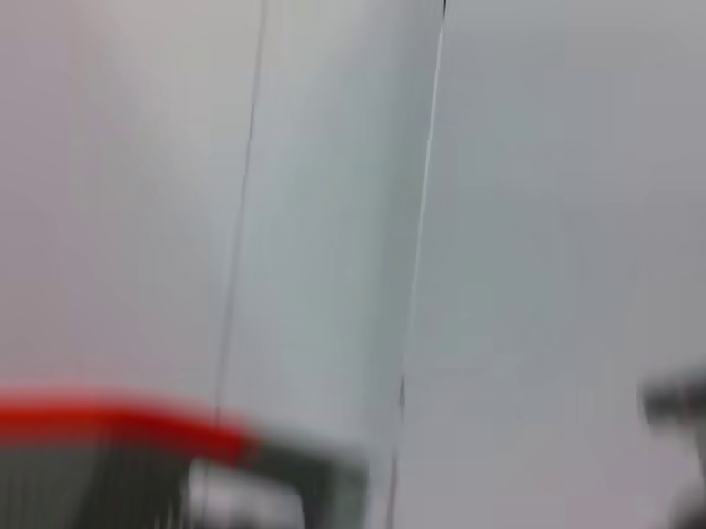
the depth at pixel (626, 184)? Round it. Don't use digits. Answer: Eighty-seven centimetres
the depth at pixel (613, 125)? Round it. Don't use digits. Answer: Eighty-nine centimetres
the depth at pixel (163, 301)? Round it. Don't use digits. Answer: Fifty-eight centimetres
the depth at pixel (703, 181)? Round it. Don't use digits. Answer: Eighty-three centimetres
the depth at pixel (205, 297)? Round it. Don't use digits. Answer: Sixty-two centimetres
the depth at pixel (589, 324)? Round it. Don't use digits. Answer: Eighty-seven centimetres
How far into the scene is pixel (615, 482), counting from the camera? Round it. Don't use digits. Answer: Eighty-three centimetres
